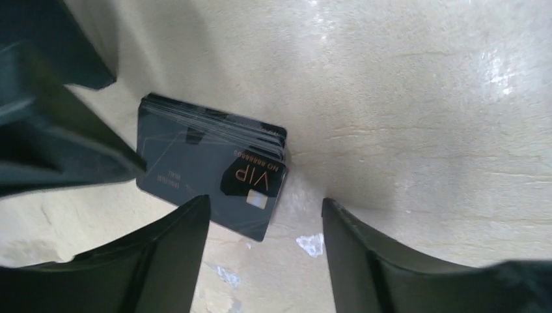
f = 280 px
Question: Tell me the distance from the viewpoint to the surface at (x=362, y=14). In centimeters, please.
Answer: 12.0 cm

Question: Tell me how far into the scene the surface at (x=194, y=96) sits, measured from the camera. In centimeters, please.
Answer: 15.4 cm

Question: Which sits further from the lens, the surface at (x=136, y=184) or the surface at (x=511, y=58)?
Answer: the surface at (x=136, y=184)

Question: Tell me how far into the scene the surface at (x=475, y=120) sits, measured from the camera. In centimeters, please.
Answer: 12.2 cm

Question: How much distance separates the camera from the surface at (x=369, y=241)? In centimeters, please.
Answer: 8.8 cm

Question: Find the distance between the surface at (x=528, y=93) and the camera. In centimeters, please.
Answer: 11.3 cm

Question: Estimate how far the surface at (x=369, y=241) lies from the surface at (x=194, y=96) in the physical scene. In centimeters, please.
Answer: 11.7 cm

